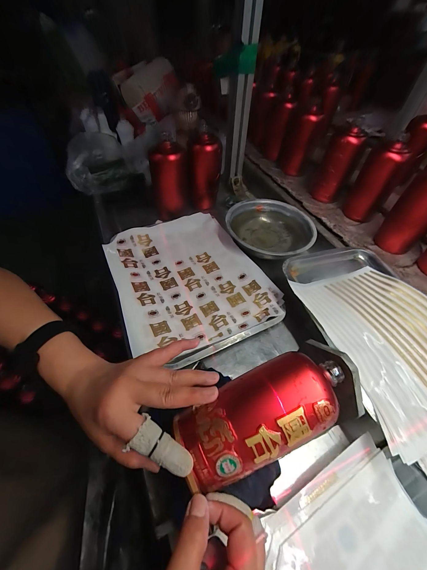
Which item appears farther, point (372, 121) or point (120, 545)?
point (372, 121)

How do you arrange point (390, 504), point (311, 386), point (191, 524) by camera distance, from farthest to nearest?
point (390, 504) > point (311, 386) > point (191, 524)

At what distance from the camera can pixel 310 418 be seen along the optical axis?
8.75 inches

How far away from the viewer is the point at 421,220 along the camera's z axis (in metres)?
0.468

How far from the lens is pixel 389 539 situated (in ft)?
0.836

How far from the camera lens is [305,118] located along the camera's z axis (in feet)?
2.135

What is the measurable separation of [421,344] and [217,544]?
376 millimetres

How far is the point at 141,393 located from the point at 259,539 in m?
0.155

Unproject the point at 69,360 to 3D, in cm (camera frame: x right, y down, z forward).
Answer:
(-16.7, 8.7, 27.0)

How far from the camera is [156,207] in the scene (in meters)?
0.619

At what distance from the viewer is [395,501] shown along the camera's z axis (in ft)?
0.898

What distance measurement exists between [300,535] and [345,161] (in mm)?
693

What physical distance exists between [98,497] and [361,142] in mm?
828

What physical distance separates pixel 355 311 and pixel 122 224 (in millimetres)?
580

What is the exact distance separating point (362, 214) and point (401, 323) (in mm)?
332

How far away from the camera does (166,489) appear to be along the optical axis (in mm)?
272

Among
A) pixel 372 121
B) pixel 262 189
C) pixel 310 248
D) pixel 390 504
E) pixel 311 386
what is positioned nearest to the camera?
pixel 311 386

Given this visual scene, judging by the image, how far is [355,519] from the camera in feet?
0.849

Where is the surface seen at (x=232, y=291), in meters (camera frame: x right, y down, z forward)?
(0.038, 0.014, 0.462)

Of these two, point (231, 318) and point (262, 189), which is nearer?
point (231, 318)

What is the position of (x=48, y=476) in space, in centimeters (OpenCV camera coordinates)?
(-15.7, 18.3, 22.2)

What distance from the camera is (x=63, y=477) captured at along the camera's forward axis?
243 millimetres

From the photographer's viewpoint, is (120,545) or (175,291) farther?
(175,291)
